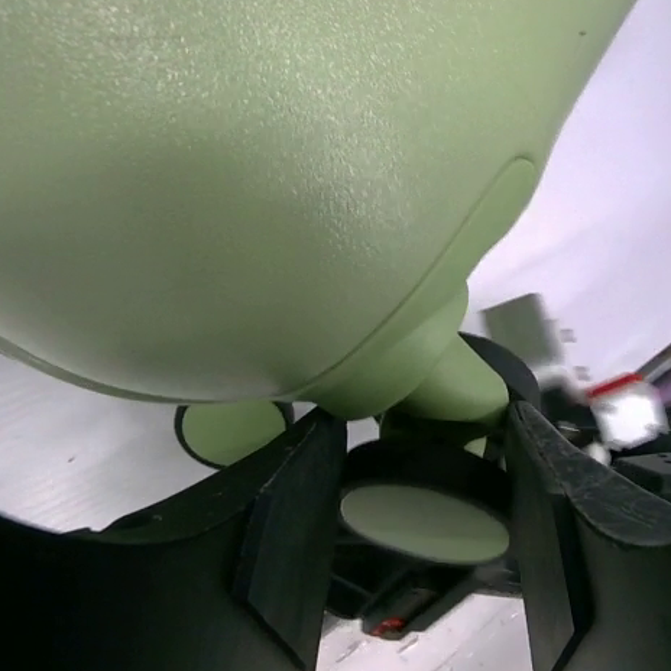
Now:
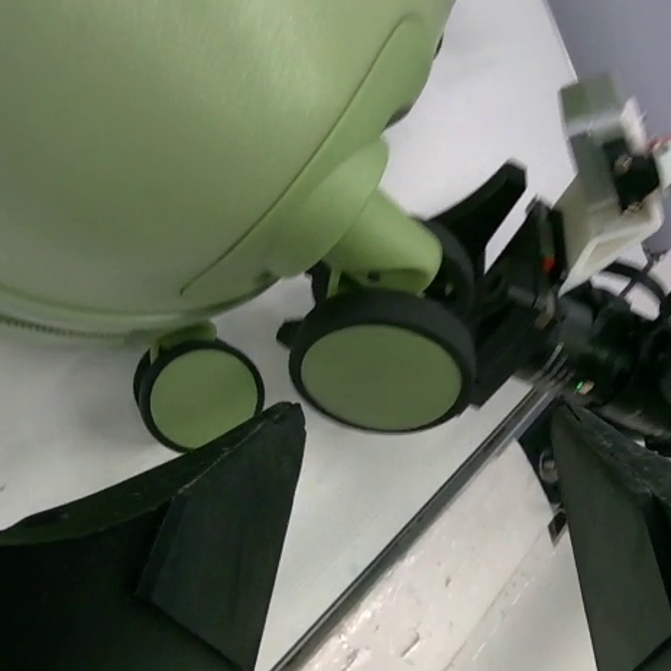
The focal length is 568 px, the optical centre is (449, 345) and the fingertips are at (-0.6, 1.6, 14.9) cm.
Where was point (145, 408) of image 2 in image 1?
[180, 435]
